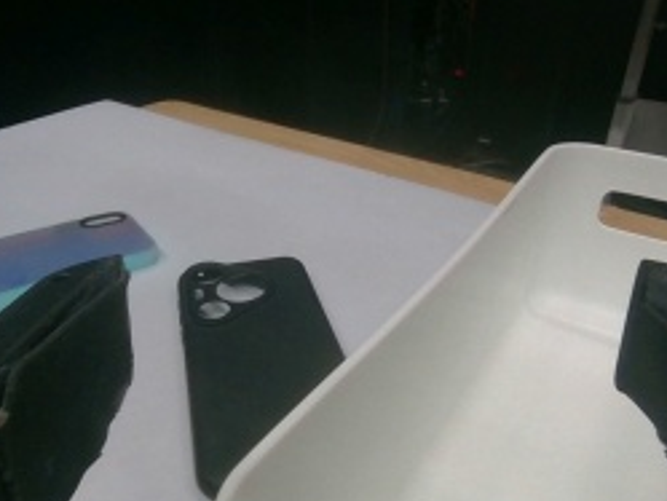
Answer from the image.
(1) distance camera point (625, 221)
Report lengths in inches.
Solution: Maybe 18.9 inches.
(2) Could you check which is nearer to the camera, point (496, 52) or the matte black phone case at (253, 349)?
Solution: The matte black phone case at (253, 349), I think.
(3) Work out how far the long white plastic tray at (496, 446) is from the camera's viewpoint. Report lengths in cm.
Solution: The long white plastic tray at (496, 446) sits about 25.1 centimeters away.
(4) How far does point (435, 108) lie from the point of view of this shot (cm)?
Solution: About 196.8 centimeters.
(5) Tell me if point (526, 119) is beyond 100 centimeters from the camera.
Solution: Yes.
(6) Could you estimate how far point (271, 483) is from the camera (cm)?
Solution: 13.3 centimeters or so.
